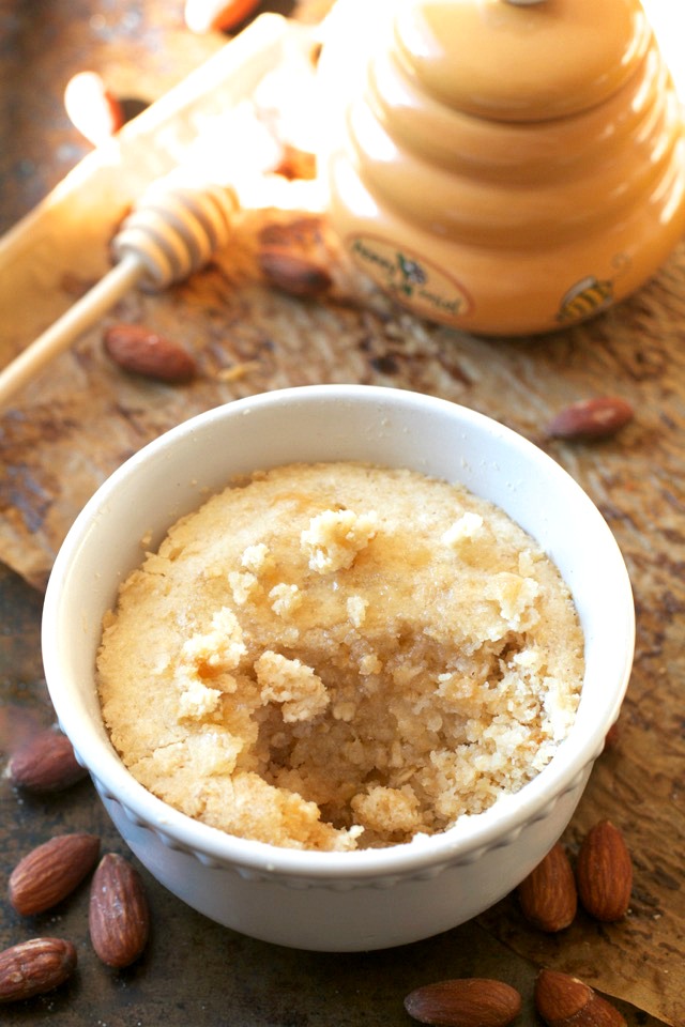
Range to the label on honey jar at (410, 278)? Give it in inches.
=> 15.2 inches
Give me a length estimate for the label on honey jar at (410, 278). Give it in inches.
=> 1.3 inches
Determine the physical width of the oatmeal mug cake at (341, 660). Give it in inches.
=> 3.3 inches
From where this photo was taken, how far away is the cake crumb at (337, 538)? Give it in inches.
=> 11.5 inches
